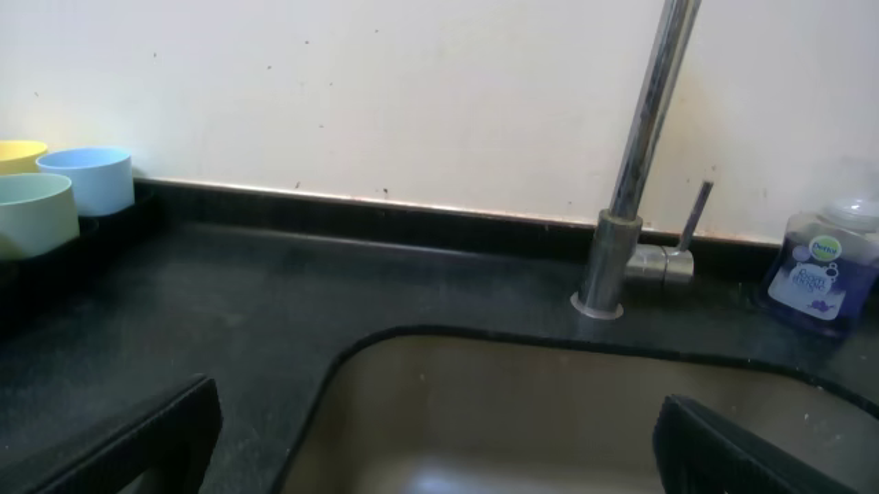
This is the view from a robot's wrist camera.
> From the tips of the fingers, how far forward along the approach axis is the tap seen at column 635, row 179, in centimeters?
27.5 centimeters
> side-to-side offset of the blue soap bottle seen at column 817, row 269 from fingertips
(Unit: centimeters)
Right 31.1 centimeters
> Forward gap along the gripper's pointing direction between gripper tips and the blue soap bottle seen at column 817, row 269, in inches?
10.4 inches
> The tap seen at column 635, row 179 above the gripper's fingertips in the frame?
Yes
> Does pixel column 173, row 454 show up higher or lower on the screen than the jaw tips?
Lower
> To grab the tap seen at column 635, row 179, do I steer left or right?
Right
